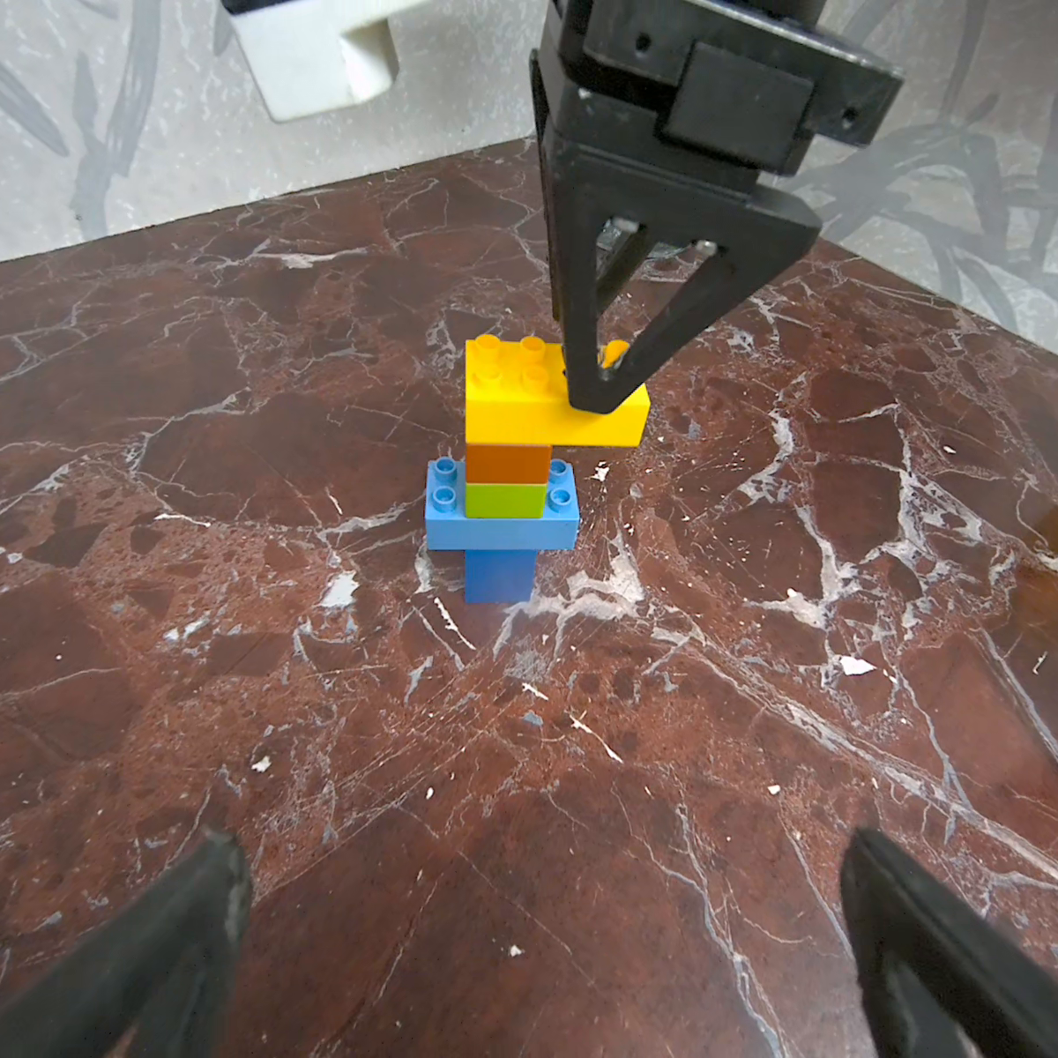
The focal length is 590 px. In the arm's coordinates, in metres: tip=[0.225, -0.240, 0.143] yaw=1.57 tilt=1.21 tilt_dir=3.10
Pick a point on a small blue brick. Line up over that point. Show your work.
Small blue brick: at (496, 570)
Spot straight below the gripper: (500, 984)
Error right in the image ≈ -0.010 m
Error up in the image ≈ 0.143 m
Image right, in the arm's axes = (cos(yaw), sin(yaw)) = (cos(1.57), sin(1.57)) = (0.001, 1.000)
Image up, in the arm's axes = (-sin(yaw), cos(yaw)) = (-1.000, 0.001)
Move = error right · image right + error up · image up = -0.010 · (0.001, 1.000) + 0.143 · (-1.000, 0.001) = (-0.143, -0.010) m
New position = tip + move = (0.225, -0.240) + (-0.143, -0.010) = (0.082, -0.250) m
Distance to move = √((-0.143)² + (-0.010)²) = 0.143 m
Already lined up (within 0.02 m)? 0.143 ≥ 0.02, so no
